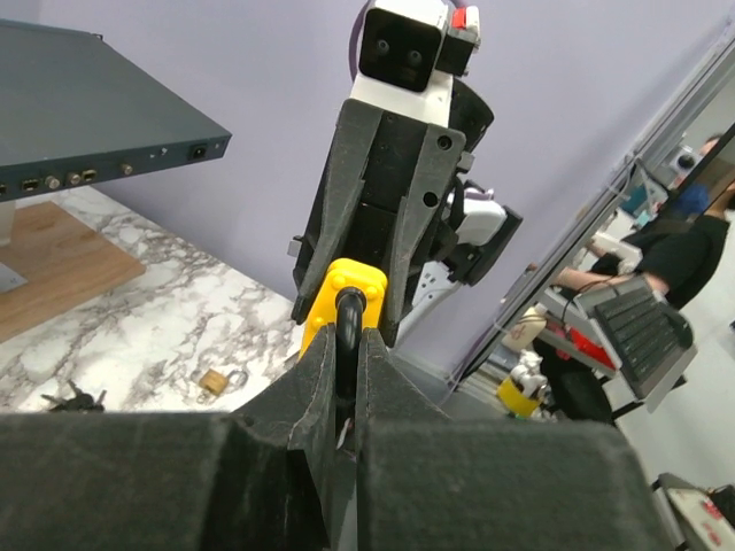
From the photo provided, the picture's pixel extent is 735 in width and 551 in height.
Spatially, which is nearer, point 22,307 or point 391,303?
point 391,303

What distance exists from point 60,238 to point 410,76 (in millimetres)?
756

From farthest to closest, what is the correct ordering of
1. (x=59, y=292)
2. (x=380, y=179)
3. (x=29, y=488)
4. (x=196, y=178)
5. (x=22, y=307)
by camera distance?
(x=196, y=178), (x=59, y=292), (x=22, y=307), (x=380, y=179), (x=29, y=488)

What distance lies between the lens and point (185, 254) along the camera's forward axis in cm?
91.1

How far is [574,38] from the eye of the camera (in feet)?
2.267

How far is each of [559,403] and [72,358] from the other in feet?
5.136

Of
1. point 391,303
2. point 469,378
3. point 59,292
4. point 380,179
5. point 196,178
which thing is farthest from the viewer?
point 469,378

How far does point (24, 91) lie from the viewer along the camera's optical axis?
0.490 m

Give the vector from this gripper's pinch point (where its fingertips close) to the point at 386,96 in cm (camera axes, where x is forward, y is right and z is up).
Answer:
(9.7, 1.5, 12.0)

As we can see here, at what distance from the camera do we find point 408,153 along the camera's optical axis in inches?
9.63

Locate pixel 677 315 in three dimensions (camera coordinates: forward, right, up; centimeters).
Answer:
(91.3, 62.9, -7.0)

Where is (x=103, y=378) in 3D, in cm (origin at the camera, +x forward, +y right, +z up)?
(62.1, -37.1, -13.5)

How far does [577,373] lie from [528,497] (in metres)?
1.884

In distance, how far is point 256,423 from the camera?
7.3 centimetres

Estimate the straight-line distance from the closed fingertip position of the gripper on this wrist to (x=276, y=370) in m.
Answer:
0.674

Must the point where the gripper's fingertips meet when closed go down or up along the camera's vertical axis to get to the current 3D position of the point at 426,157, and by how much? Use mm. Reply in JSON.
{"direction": "up", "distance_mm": 82}

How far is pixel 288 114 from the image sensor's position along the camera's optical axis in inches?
32.58

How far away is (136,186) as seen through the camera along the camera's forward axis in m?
0.943

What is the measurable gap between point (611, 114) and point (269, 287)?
2.416 ft

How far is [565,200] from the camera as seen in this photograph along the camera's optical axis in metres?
0.805

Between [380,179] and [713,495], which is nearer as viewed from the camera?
[380,179]

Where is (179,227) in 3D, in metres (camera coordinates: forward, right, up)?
(0.974, -0.415, 0.116)

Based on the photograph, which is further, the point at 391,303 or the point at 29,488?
the point at 391,303

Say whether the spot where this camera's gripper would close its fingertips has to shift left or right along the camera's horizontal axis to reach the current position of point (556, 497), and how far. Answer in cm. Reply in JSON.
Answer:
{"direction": "right", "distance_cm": 1.9}

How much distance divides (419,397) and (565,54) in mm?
782

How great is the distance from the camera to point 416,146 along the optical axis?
244 mm

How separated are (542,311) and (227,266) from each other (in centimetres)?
81.3
